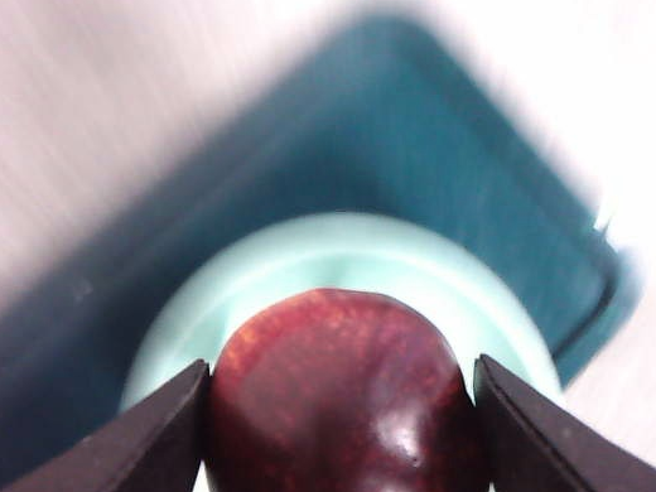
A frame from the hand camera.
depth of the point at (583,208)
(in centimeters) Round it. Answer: Somewhere near 23 cm.
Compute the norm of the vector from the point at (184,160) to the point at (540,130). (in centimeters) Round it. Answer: My estimate is 14 cm.
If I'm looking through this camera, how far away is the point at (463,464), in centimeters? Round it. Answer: Around 10 cm.
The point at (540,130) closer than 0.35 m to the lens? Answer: yes
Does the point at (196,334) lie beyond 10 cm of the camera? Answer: yes
